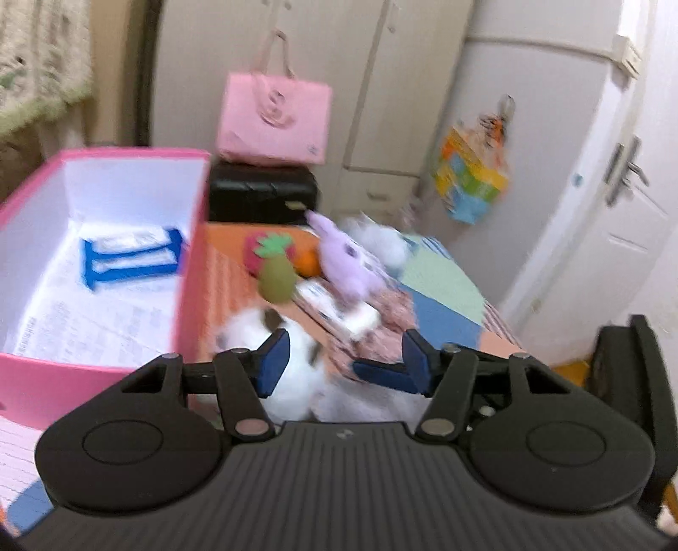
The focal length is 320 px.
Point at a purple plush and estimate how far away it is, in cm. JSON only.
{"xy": [356, 274], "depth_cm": 28.4}
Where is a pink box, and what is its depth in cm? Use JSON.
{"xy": [111, 186], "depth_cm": 30.4}
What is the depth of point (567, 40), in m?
0.54
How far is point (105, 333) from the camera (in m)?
0.22
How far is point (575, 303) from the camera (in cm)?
91.7
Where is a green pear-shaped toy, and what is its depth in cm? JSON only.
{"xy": [276, 274], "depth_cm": 30.7}
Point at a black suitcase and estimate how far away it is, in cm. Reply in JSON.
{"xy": [243, 192], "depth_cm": 84.6}
